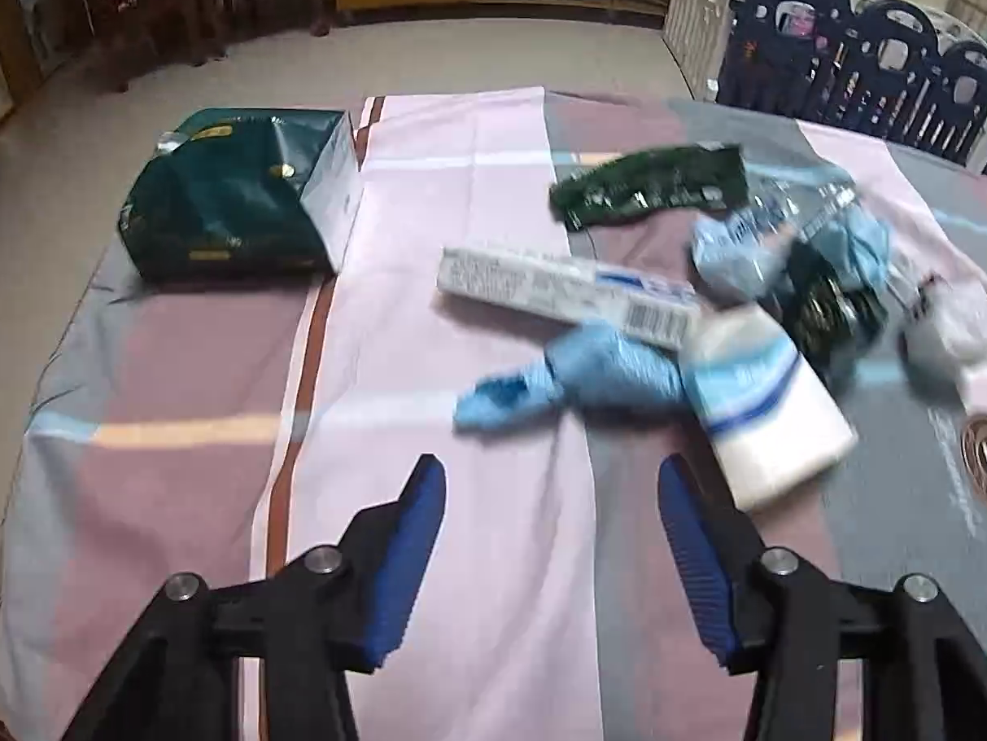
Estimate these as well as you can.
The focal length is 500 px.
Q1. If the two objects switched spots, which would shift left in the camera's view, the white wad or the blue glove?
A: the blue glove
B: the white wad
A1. B

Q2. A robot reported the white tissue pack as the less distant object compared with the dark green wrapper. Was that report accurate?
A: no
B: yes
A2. B

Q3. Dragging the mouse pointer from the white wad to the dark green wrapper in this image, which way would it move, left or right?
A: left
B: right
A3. A

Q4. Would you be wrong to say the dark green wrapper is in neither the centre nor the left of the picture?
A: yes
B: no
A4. B

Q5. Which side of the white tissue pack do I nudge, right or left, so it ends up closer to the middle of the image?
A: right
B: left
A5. A

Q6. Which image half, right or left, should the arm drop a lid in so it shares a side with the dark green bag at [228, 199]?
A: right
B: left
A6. B

